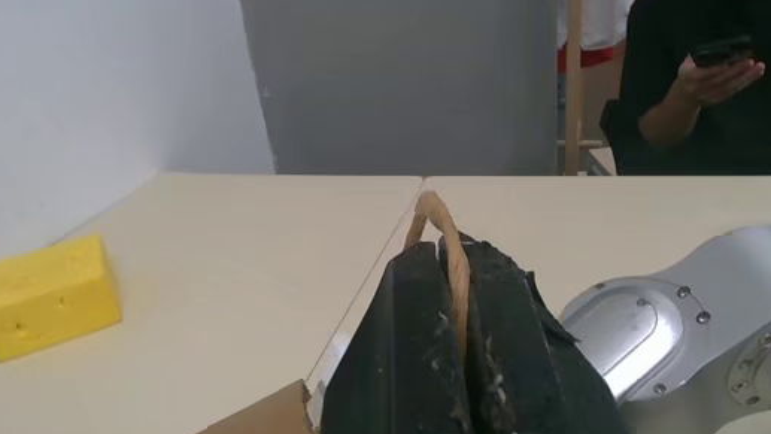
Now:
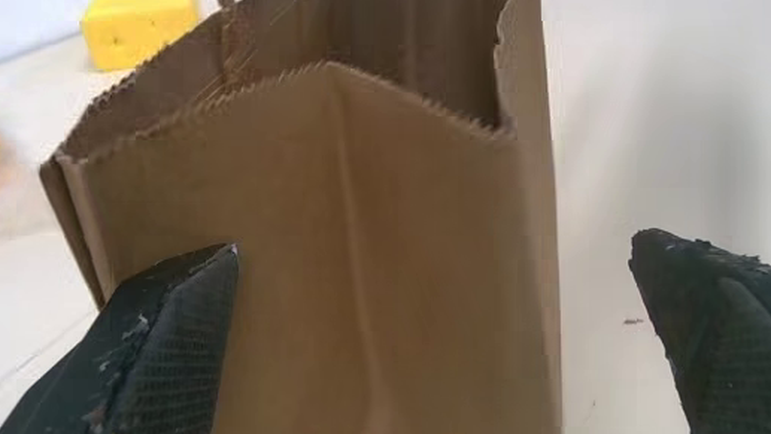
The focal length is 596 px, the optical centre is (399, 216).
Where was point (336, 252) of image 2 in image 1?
out of view
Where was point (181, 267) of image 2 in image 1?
on the gripper
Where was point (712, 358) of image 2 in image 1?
on the gripper
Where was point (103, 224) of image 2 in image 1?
out of view
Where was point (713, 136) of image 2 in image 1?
hidden
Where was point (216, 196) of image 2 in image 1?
out of view
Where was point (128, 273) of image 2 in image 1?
out of view
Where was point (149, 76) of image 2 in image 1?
out of view
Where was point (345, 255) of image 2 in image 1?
out of view
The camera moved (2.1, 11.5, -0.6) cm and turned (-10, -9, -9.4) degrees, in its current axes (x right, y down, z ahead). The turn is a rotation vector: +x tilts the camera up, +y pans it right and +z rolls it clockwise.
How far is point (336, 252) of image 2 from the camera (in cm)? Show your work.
Same point in image 1: out of view, so can't triangulate
Estimated depth ≈ 12.9 cm
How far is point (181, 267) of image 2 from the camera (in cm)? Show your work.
Same point in image 1: it moves with the camera, so can't triangulate
Estimated depth ≈ 8.6 cm
